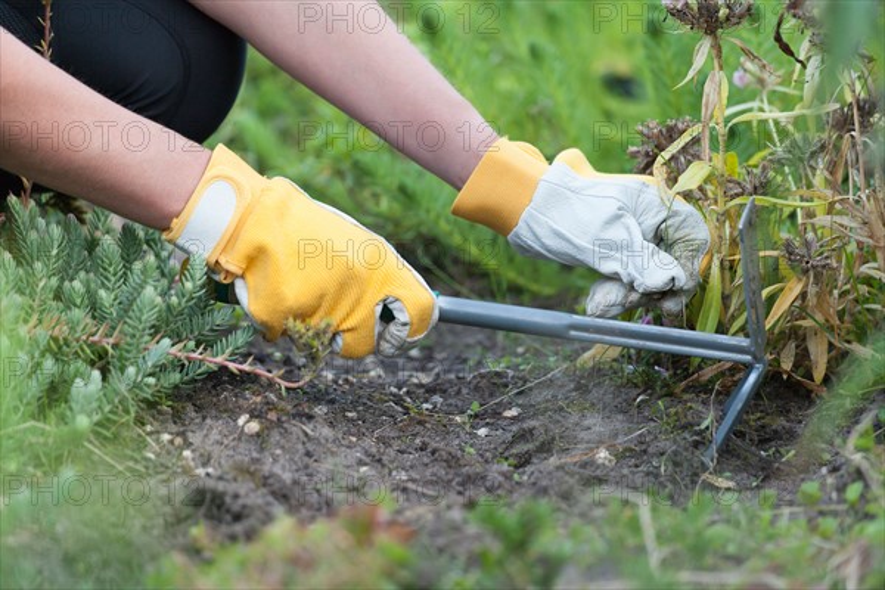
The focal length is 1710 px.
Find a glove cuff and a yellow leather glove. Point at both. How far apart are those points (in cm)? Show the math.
Glove cuff: pixel (214, 207), depth ~ 122.2 cm
Yellow leather glove: pixel (303, 261), depth ~ 121.7 cm
Offset across the image ~ 7.5 cm
Depth offset = 122.2 - 121.7 = 0.5 cm
Total distance = sqrt(offset across the image**2 + depth offset**2) = sqrt(7.5**2 + 0.5**2) = 7.5 cm
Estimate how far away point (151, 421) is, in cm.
120.6
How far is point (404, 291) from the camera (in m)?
1.226
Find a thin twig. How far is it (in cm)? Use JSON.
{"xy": [241, 368], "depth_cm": 123.2}
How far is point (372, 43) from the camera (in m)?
1.341
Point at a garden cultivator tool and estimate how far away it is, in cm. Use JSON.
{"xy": [648, 332], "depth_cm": 121.9}
